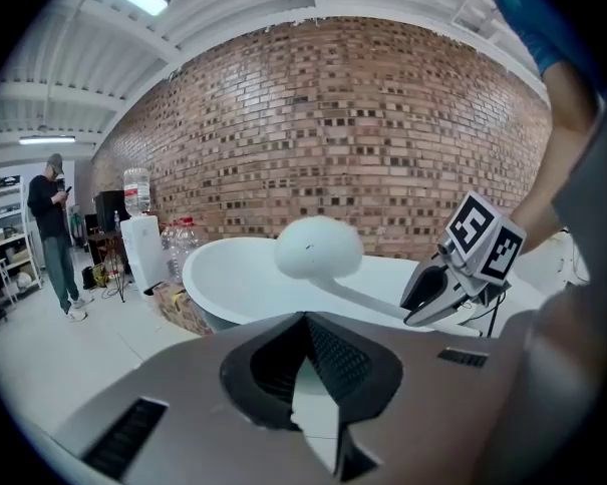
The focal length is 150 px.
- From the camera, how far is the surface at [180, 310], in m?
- Around 0.836 metres.
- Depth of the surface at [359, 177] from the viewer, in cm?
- It's about 83.0 centimetres away.
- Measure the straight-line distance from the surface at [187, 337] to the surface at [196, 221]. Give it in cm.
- The distance is about 91.9 centimetres.
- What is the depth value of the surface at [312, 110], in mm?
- The surface at [312, 110] sits about 747 millimetres away.
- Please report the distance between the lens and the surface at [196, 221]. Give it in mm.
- 1117 millimetres.
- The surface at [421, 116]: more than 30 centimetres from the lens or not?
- yep
